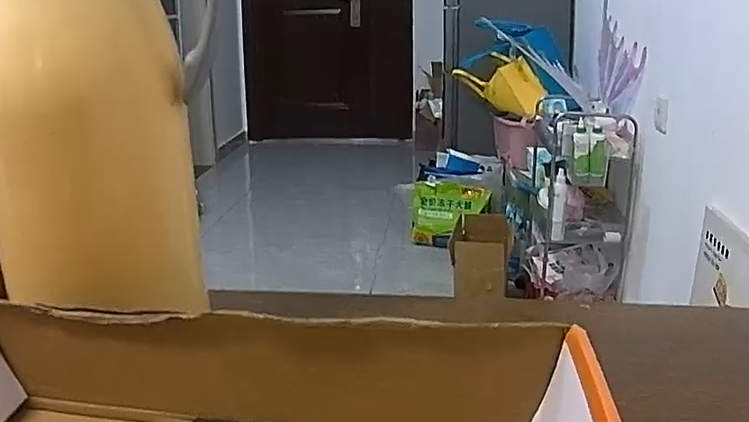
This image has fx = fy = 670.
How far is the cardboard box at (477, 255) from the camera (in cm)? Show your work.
Physical span ≈ 18.1 cm
Opposite edges: (450, 255), (509, 255)
Apparent span = 509 - 450 = 59 px
Distance from the camera = focal length · physical span / apparent span = 670 · 18.1 / 59 = 205.5 cm
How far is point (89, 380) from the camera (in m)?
0.347
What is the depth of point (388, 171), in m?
3.821
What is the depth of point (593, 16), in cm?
221.9
